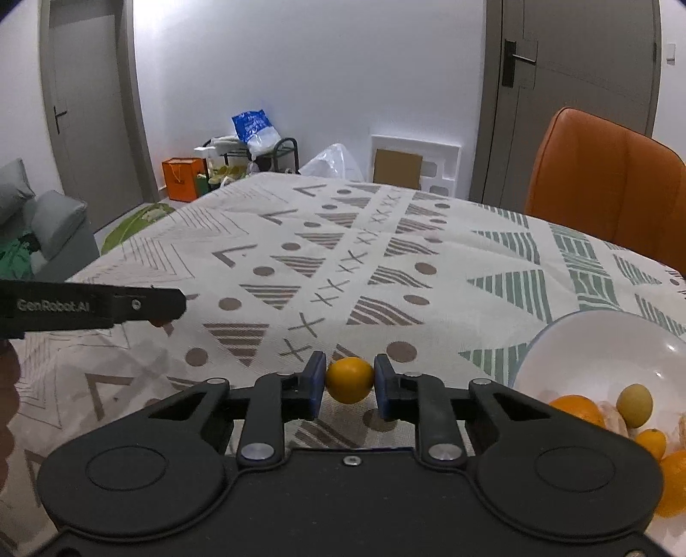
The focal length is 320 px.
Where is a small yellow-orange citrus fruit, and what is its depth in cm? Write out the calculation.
Position in the image: (349, 379)
Endpoints: (349, 356), (349, 404)
Apparent size = 404 - 356 = 48 px
True size ≈ 1.9 cm
Depth = focal length × true size / apparent size = 320 × 1.9 / 48 = 12.7 cm
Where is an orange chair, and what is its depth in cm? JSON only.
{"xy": [609, 184], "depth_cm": 46.2}
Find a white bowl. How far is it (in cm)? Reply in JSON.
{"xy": [600, 343], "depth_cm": 15.6}
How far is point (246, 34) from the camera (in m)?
1.415
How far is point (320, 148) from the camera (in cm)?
170.5
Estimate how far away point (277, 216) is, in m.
0.350
